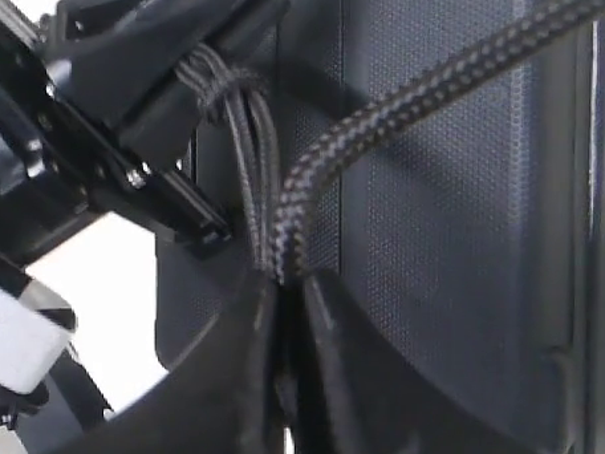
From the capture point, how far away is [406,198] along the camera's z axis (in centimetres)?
21.0

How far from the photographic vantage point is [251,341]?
0.090 metres

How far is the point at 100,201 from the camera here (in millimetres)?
231

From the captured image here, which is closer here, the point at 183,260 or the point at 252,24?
the point at 252,24

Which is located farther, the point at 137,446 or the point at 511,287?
the point at 511,287

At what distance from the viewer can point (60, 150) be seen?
0.215 meters

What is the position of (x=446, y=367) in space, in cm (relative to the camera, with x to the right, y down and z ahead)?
(4.3, 4.2, 20.6)

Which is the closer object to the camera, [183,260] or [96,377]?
[183,260]

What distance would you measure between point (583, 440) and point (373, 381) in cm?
14.6

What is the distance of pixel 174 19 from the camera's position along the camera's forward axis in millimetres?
199

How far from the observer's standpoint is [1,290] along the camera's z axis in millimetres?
232

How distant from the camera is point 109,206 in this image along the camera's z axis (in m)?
0.237

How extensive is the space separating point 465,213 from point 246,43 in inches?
3.58

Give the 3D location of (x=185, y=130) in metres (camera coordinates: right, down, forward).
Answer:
(-0.041, -0.034, 0.225)

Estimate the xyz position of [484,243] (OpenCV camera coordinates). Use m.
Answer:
(0.052, 0.004, 0.192)

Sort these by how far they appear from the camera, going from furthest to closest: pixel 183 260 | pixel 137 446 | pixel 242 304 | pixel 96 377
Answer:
1. pixel 96 377
2. pixel 183 260
3. pixel 242 304
4. pixel 137 446

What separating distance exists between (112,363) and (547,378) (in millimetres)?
354

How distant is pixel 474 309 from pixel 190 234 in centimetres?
12.4

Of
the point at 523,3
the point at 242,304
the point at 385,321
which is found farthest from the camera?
the point at 385,321

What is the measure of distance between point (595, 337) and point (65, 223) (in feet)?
0.564

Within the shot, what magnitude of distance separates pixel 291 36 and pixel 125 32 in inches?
2.66

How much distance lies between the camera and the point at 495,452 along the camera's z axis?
0.065 metres

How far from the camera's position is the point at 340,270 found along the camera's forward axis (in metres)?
0.233
